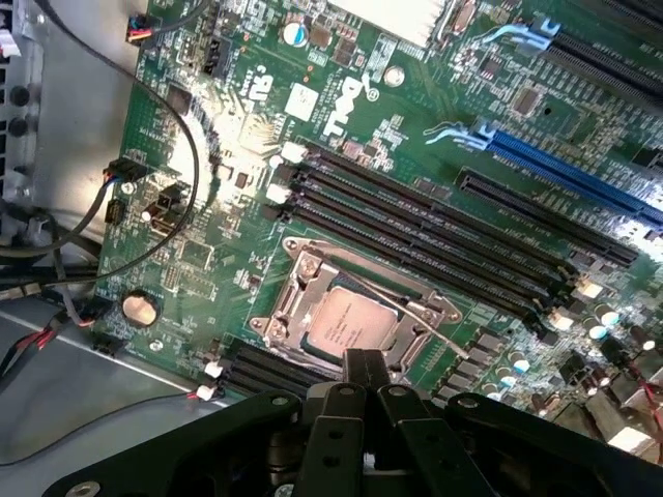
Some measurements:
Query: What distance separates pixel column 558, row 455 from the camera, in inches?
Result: 3.2 inches
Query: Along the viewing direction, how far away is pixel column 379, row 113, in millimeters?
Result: 177 millimeters
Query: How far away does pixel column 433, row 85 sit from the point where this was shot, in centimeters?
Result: 17.0 centimeters
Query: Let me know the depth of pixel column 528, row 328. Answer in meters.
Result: 0.199 meters
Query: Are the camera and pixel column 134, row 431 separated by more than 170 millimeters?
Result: yes
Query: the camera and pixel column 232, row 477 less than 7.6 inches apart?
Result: yes
